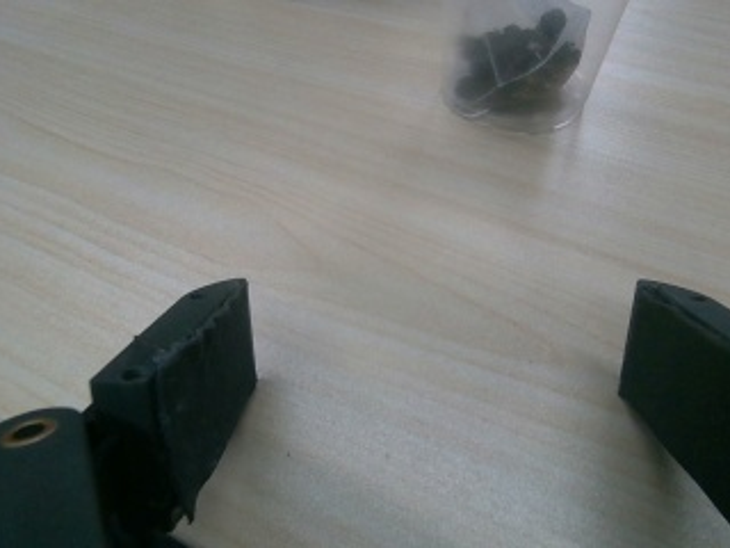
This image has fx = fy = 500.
Which of the cup located at [525, 58] and the spot at pixel [199, 450] is at the greater distance from the camera?
Answer:
the cup located at [525, 58]
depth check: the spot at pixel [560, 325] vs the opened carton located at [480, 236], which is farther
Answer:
not visible
The spot at pixel [676, 366] vs the spot at pixel [21, 28]: is the first one nearer the camera?
Answer:
yes
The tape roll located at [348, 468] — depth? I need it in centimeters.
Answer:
no tape roll in view
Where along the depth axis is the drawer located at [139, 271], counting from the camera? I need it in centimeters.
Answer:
drawer not visible
